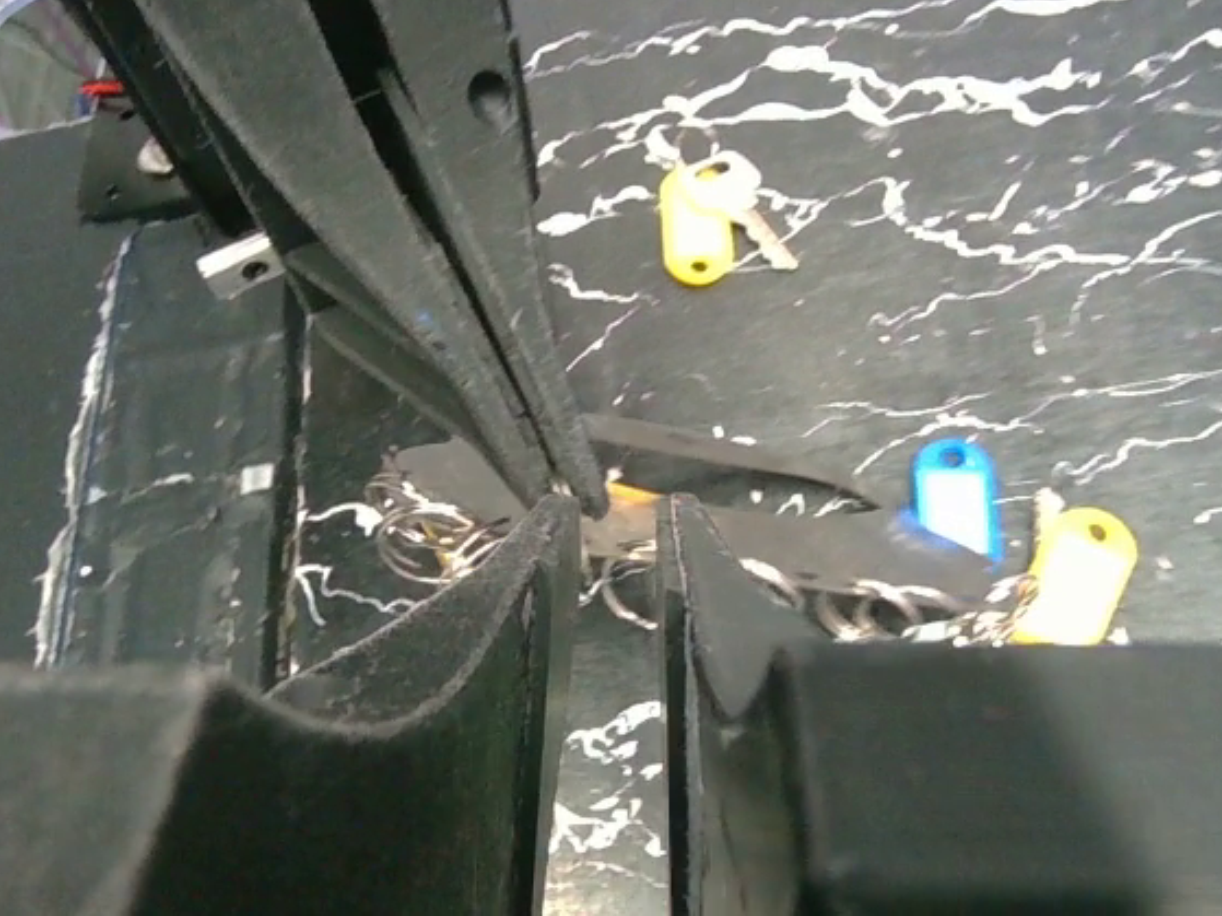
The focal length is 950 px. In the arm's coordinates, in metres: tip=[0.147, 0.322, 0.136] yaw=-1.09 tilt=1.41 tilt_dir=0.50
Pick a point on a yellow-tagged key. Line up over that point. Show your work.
Yellow-tagged key: at (1081, 567)
Where the gripper would land: (674, 694)
Error right in the picture: about 0.108 m
Error up in the picture: about 0.026 m
Picture right, in the arm's axes = (cos(yaw), sin(yaw)) = (cos(-1.09), sin(-1.09)) = (0.462, -0.887)
Picture up, in the arm's axes = (-sin(yaw), cos(yaw)) = (0.887, 0.462)
Move = error right * picture right + error up * picture up = 0.108 * (0.462, -0.887) + 0.026 * (0.887, 0.462) = (0.073, -0.084) m
New position = tip + move = (0.147, 0.322) + (0.073, -0.084) = (0.220, 0.238) m
Distance to move = sqrt(0.073^2 + (-0.084)^2) = 0.111 m
Already lined up (within 0.02 m)? 0.111 >= 0.02, so no
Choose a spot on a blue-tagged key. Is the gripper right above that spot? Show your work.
Blue-tagged key: at (952, 468)
Where the gripper would land: (674, 694)
Error right in the picture: about 0.079 m
Error up in the picture: about 0.056 m
Picture right, in the arm's axes = (cos(yaw), sin(yaw)) = (cos(-1.09), sin(-1.09)) = (0.462, -0.887)
Picture up, in the arm's axes = (-sin(yaw), cos(yaw)) = (0.887, 0.462)
Move = error right * picture right + error up * picture up = 0.079 * (0.462, -0.887) + 0.056 * (0.887, 0.462) = (0.086, -0.044) m
New position = tip + move = (0.147, 0.322) + (0.086, -0.044) = (0.233, 0.278) m
Distance to move = sqrt(0.086^2 + (-0.044)^2) = 0.097 m
Lined up (within 0.02 m)? 0.097 >= 0.02, so no
